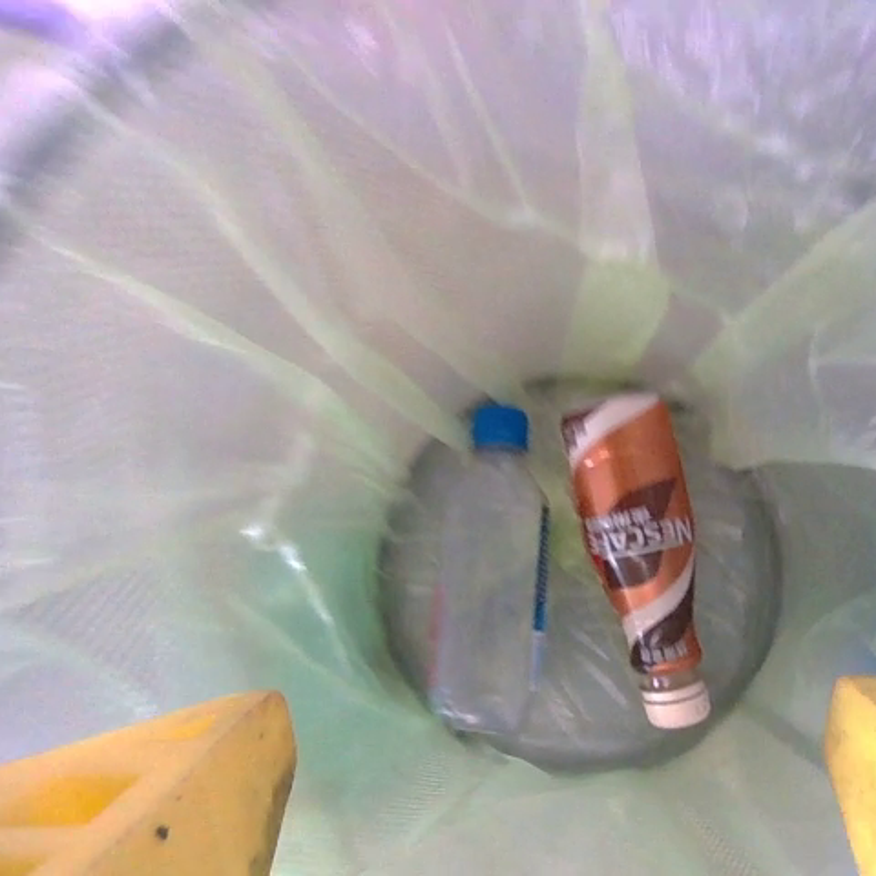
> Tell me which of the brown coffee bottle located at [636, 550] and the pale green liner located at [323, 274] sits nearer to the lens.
pale green liner
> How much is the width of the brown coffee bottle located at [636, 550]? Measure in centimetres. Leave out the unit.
5.0
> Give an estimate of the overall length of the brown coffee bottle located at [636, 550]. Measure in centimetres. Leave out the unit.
16.8
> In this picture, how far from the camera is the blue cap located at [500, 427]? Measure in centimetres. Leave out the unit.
38.5
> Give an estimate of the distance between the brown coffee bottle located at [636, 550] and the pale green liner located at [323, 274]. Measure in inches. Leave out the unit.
7.7
